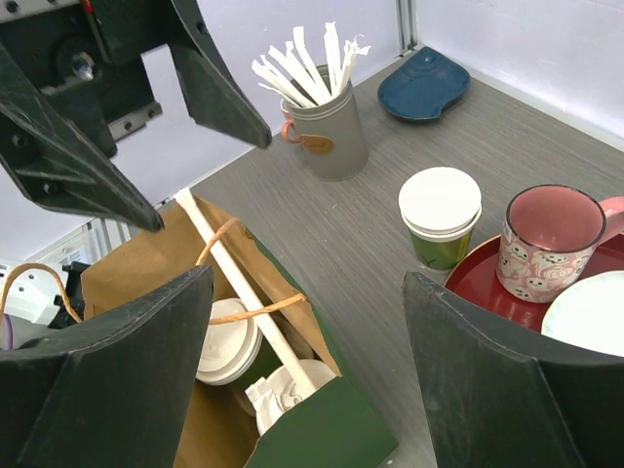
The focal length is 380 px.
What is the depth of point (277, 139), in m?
0.766
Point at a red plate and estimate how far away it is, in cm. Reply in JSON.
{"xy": [473, 280], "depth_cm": 48.5}
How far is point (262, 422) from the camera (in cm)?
30.2
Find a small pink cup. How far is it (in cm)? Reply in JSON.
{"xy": [556, 224], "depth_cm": 37.9}
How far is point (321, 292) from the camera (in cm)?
54.2
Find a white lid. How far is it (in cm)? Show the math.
Pixel: (441, 197)
Opposite edges: (399, 200), (481, 200)
Apparent span = 481 - 399 = 82 px
True span: about 8.7 cm
Depth = focal length * true span / apparent span = 380 * 8.7 / 82 = 40.3 cm
